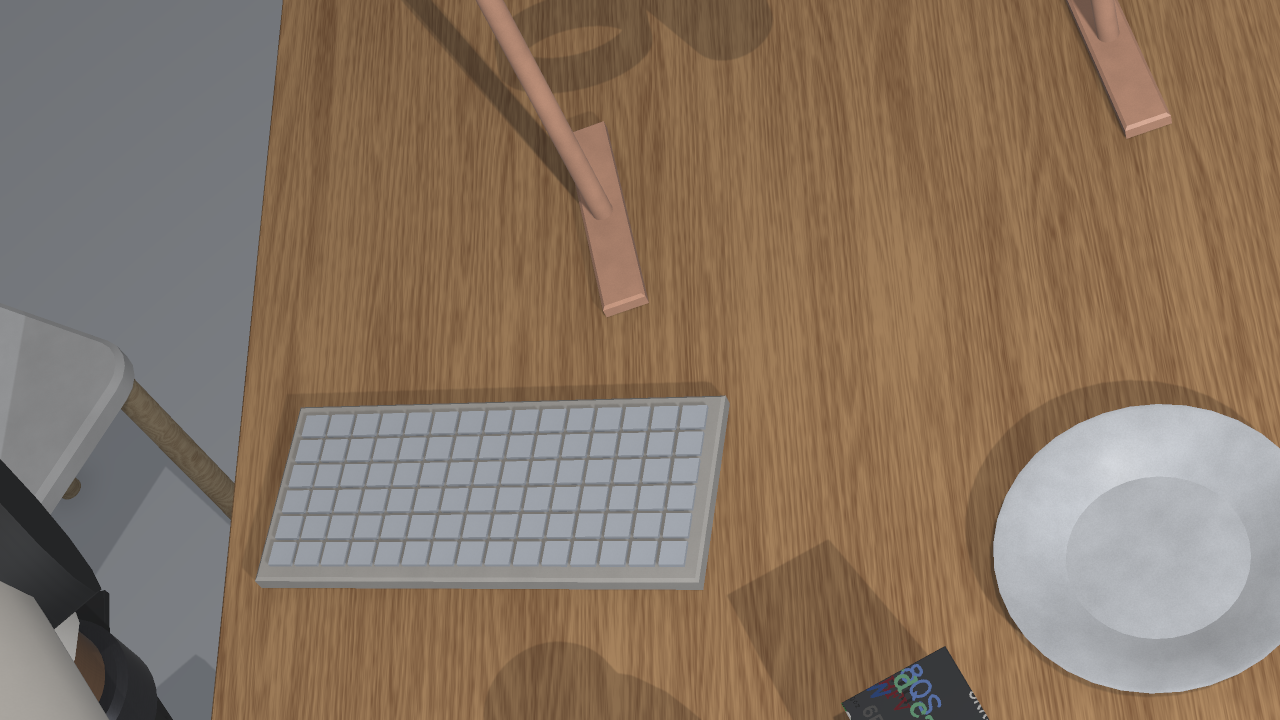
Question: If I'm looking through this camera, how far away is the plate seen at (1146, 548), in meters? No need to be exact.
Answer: 1.2 m

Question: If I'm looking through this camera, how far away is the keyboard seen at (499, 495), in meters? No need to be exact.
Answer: 1.3 m

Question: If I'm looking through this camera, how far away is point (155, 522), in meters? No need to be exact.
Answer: 2.3 m

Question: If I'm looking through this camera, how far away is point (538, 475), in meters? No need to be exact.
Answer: 1.3 m

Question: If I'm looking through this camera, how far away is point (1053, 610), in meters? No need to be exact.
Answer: 1.2 m

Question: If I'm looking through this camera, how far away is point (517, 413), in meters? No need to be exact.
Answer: 1.3 m

